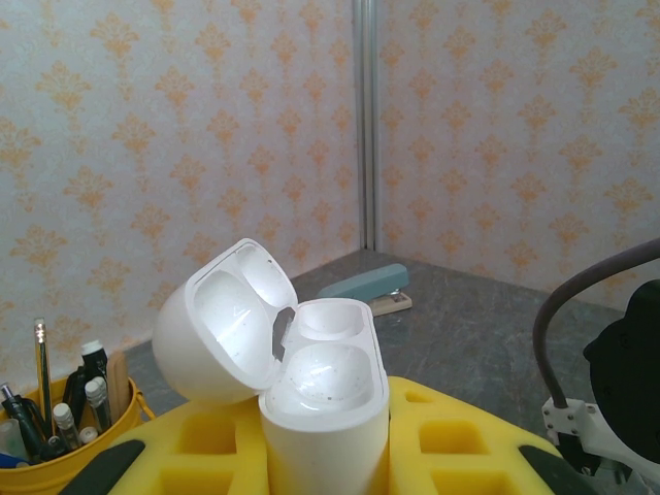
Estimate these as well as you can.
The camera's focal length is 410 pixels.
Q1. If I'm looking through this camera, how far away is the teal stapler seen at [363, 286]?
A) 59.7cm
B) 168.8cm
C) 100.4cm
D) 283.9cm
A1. A

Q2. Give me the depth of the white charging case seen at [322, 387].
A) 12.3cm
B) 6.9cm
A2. B

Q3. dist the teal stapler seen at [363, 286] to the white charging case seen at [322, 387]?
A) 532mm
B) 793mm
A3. A

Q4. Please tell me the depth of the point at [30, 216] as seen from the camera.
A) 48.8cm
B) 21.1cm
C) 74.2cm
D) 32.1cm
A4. A

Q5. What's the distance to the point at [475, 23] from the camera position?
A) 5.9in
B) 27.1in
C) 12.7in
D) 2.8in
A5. B

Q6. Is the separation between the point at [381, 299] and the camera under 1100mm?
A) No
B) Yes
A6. B

